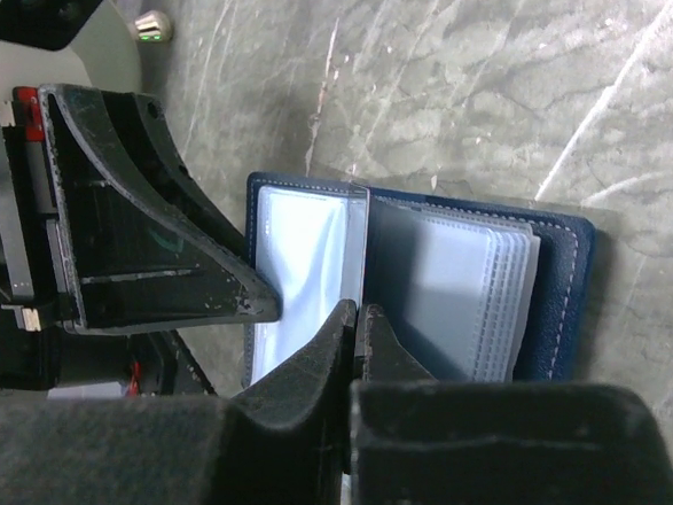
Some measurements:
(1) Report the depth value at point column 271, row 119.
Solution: Estimated at 268 millimeters.
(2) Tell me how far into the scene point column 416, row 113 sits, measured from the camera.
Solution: 171 millimeters.
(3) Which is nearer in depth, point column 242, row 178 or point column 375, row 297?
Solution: The closer one is point column 375, row 297.
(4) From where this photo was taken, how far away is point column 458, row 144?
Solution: About 154 millimeters.
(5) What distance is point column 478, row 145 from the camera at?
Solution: Around 147 millimeters.
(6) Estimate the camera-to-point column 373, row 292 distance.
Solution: Its depth is about 166 millimeters.
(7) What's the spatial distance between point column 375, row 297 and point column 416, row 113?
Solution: Looks like 65 millimeters.
